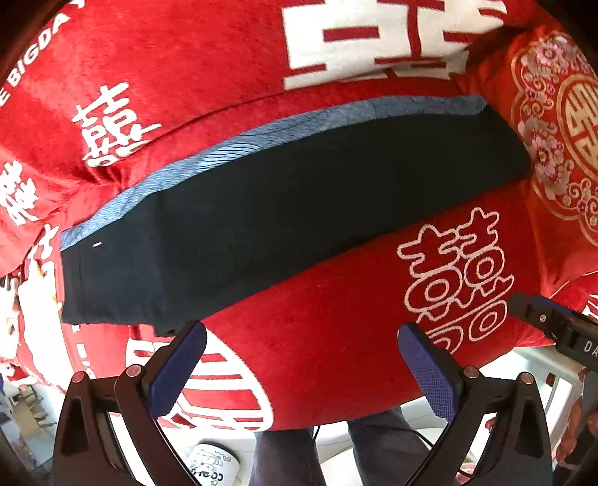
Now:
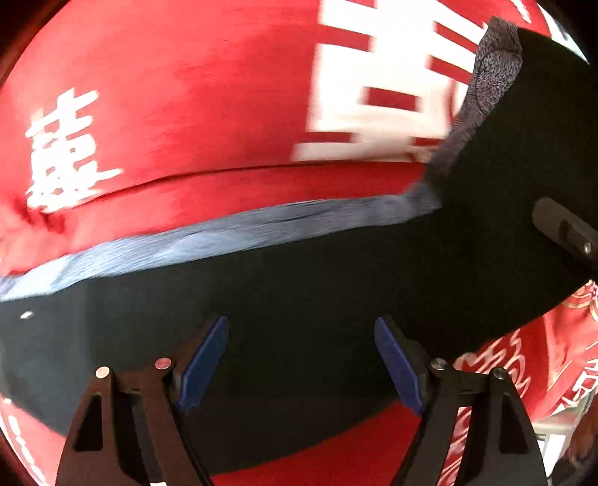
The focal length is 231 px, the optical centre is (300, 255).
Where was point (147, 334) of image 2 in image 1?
[179, 202]
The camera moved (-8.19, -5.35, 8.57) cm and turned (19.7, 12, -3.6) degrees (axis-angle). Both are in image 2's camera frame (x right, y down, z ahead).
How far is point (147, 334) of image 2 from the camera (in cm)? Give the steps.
Match in image 1: (179, 202)
Lens distortion: too large to triangulate
Estimated depth ≈ 14.1 cm
